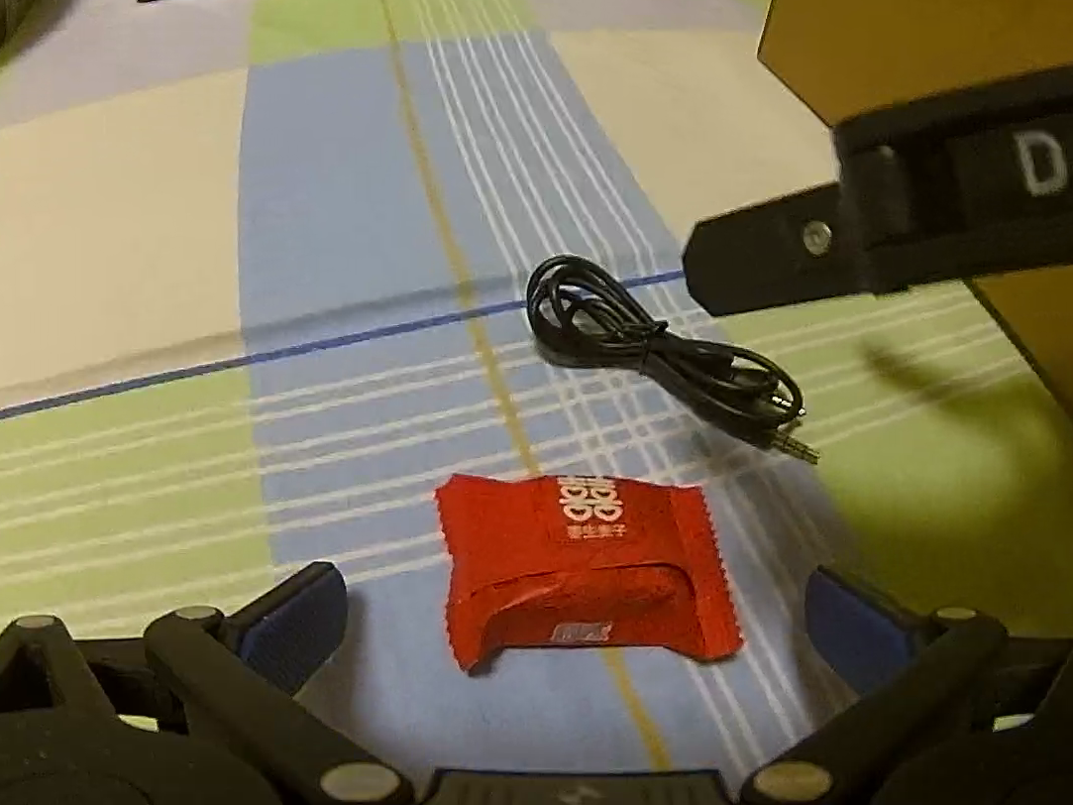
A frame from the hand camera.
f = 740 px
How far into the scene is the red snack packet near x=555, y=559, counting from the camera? 15 cm
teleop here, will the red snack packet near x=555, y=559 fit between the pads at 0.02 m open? no
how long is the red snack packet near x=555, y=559 6 cm
